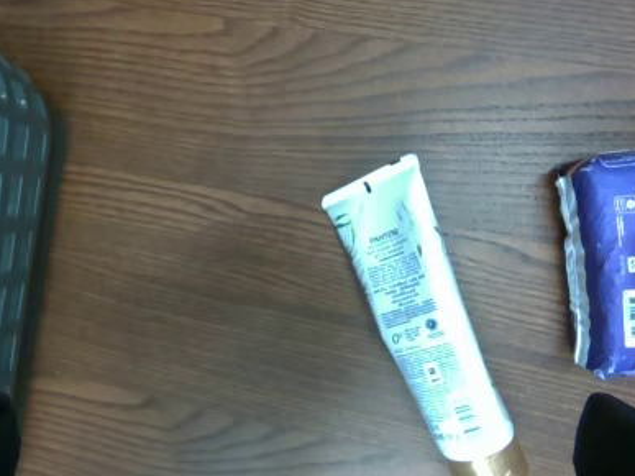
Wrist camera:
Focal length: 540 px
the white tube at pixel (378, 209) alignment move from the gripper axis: right 0.059 m, then down 0.066 m
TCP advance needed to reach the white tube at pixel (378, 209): 0.249 m
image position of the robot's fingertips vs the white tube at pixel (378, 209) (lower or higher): lower
